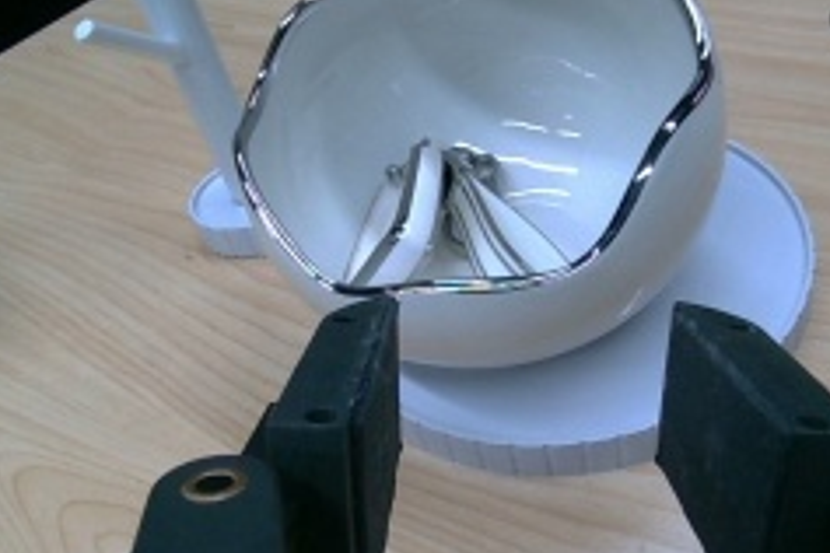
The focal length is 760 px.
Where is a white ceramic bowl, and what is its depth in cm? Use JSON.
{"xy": [506, 40], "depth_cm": 25.0}
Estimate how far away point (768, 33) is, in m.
0.364
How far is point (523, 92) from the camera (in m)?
0.258
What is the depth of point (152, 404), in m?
0.275
